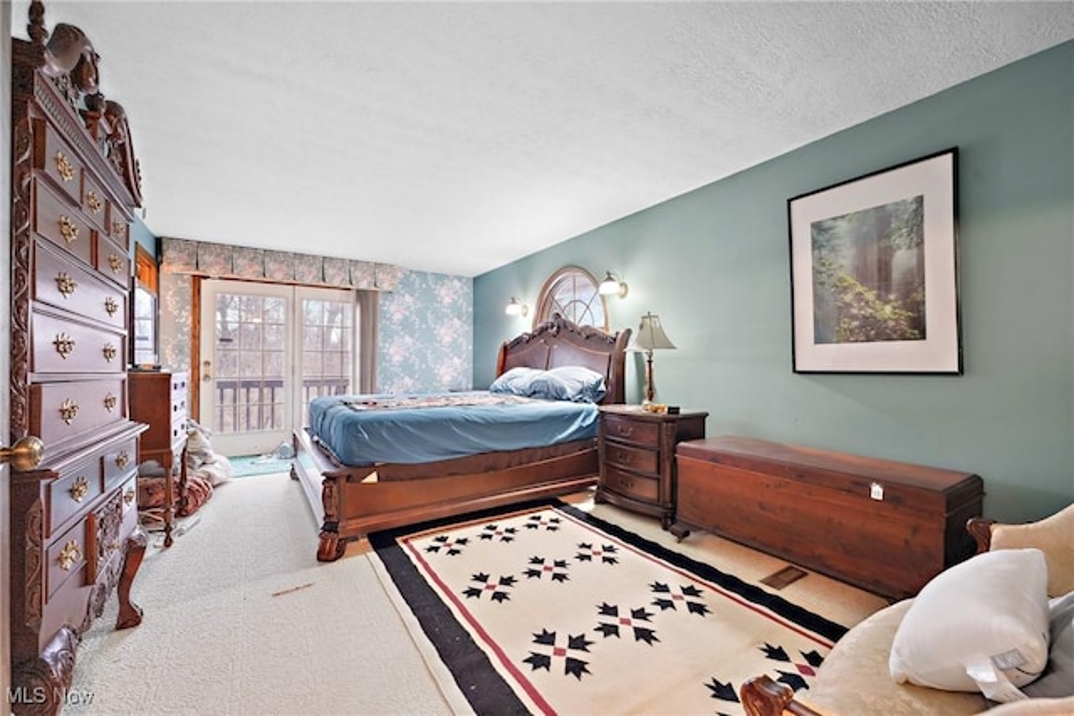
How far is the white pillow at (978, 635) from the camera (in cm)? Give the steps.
Edge pixels: (894, 635), (1050, 636)
Actual size ≈ 29.5 cm
Apparent size = sqrt((1050 - 894)^2 + (636 - 635)^2) = 156 px
Focal length ≈ 450 px
Depth = focal length * actual size / apparent size = 450 * 29.5 / 156 = 85.1 cm
